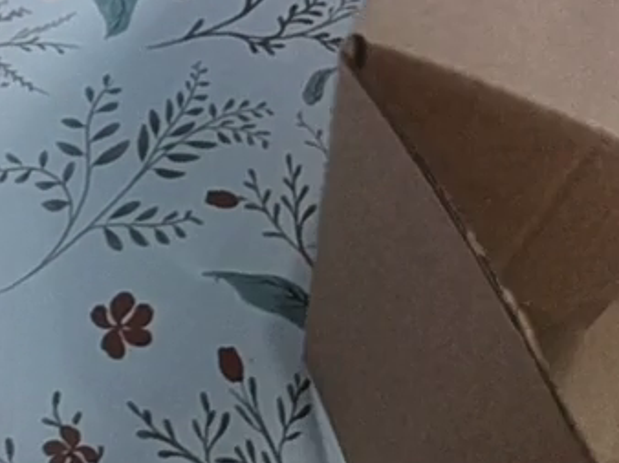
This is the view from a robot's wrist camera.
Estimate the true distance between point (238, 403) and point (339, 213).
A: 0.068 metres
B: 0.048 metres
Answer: A
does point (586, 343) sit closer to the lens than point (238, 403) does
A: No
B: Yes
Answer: A
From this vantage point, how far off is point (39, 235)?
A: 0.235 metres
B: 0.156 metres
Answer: B
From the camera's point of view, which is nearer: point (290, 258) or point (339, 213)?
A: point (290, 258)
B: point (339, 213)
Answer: B
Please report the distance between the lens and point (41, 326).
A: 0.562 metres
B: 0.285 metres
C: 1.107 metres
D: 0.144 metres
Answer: D
